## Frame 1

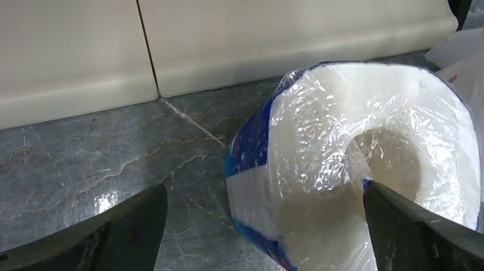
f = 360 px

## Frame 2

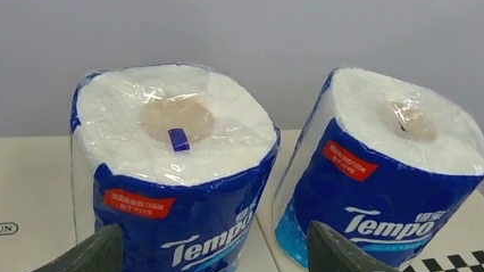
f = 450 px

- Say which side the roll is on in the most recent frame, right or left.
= right
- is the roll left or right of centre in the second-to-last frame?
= right
